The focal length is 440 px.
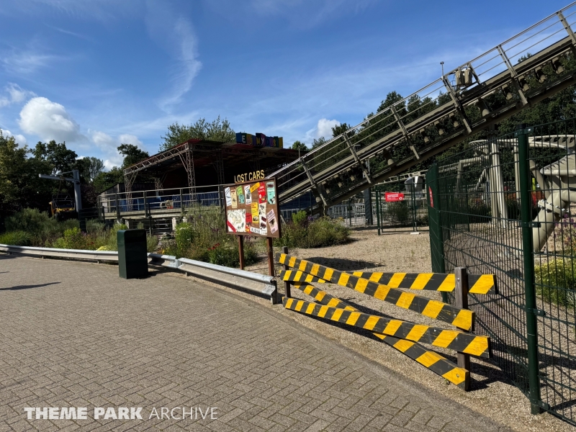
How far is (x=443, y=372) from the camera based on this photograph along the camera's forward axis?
4.34 meters

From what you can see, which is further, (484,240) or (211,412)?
(484,240)

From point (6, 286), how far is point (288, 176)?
32264mm

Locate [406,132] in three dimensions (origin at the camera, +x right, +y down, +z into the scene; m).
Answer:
(4.18, -2.94, 15.50)

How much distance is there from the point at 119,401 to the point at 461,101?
14308mm

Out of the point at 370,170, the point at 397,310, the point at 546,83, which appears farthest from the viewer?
the point at 370,170

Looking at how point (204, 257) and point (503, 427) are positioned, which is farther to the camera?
point (204, 257)

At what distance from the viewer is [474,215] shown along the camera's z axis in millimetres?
4629

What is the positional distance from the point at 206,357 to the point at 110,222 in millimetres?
21727

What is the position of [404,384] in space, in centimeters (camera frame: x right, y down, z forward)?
(115, 166, 433)

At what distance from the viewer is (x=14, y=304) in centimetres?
845

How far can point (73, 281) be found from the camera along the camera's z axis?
427 inches

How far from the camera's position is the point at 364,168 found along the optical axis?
16.5 m

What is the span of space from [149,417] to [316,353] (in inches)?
84.3

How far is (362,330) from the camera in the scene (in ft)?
19.9

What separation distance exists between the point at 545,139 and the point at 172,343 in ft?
33.3

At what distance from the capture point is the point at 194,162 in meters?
42.4

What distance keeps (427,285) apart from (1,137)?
40.2m

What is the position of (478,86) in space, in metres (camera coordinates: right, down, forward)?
(6.41, -4.35, 14.78)

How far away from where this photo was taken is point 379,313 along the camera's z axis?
6918 millimetres

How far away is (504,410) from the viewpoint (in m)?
3.73

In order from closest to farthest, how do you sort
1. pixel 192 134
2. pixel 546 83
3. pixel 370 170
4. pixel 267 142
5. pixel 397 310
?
pixel 397 310, pixel 546 83, pixel 370 170, pixel 267 142, pixel 192 134

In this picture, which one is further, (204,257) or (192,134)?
(192,134)
